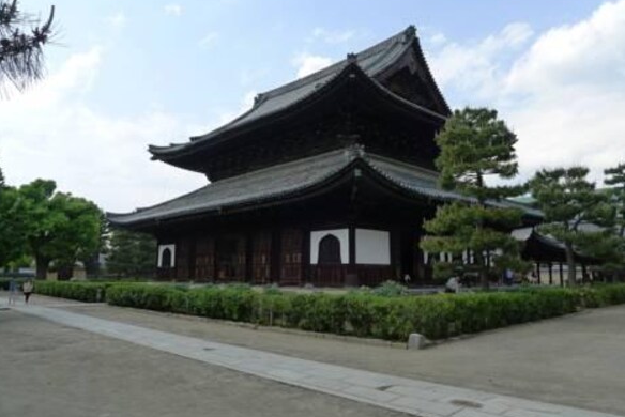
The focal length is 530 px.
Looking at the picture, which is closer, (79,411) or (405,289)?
(79,411)

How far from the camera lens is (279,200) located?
62.6 feet

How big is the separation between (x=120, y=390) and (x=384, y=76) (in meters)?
19.1

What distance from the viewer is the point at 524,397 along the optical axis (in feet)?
26.9

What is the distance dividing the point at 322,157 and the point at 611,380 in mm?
14793

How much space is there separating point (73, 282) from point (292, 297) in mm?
23761

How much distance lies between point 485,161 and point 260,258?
1005 centimetres

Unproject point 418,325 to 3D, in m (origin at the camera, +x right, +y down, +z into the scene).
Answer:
(2.72, 2.99, 13.49)

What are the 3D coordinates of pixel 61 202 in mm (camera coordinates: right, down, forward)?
(-22910, -542, 48493)

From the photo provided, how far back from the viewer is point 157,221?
26447 millimetres

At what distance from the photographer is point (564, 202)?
26.5 meters

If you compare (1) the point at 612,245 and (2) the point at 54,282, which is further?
(2) the point at 54,282

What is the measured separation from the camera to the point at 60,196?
4903cm

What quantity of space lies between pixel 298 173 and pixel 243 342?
30.3 feet

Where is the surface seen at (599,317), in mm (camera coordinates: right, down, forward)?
(11437, 4321, 20944)

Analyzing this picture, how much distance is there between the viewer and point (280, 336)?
15455 mm

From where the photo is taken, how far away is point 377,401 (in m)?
7.94

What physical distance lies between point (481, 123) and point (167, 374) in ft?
44.5

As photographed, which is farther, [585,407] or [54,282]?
[54,282]

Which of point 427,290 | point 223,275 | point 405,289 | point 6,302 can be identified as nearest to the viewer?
point 405,289

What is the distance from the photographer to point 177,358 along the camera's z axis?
38.5 ft

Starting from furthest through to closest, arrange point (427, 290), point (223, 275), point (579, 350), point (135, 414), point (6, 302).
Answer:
point (6, 302)
point (223, 275)
point (427, 290)
point (579, 350)
point (135, 414)

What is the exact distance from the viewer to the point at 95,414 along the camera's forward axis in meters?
7.20
